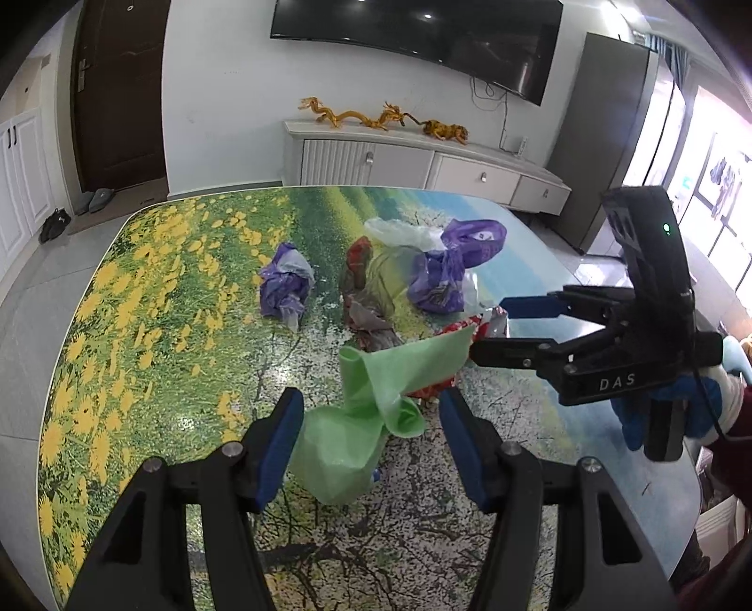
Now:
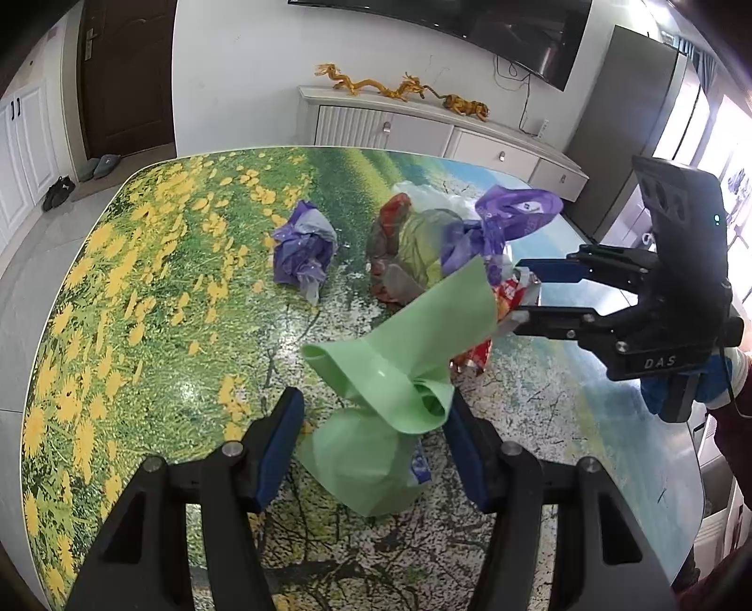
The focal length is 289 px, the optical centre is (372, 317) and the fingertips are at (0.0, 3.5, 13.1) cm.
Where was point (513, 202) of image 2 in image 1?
[469, 233]
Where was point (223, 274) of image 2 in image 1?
[218, 309]
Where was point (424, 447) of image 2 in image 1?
[389, 447]
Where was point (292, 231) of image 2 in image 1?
[274, 270]
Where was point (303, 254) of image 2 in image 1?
[283, 291]
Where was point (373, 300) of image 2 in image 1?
[346, 326]
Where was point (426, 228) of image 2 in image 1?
[391, 262]
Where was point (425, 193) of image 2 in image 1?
[393, 227]
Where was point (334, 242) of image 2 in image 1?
[311, 278]
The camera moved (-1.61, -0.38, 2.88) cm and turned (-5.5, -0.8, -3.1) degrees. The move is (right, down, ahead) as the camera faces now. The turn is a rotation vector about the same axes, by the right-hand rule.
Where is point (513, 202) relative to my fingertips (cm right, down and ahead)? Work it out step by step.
Same point in image 1: (469, 233)
Lens distortion: too large to triangulate
Depth by eye ~ 14.9 cm
Right of the camera ~ 8.5 cm
Down from the camera ~ -6.9 cm
Offset = (right, down, depth) - fingertips = (8.5, -6.9, 14.9) - (0.0, 3.5, 13.1) = (8.5, -10.4, 1.8) cm
Would closing now pinch that exact spot? no
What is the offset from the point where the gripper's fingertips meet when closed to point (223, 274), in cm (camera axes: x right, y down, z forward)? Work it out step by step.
Same point in image 1: (218, 309)
Lens distortion: too large to triangulate
Depth by eye ~ 16.6 cm
Right of the camera ~ -9.5 cm
Down from the camera ~ -2.7 cm
Offset = (right, down, depth) - fingertips = (-9.5, -2.7, 16.6) - (0.0, 3.5, 13.1) = (-9.5, -6.2, 3.5) cm
Would closing now pinch that exact spot? no
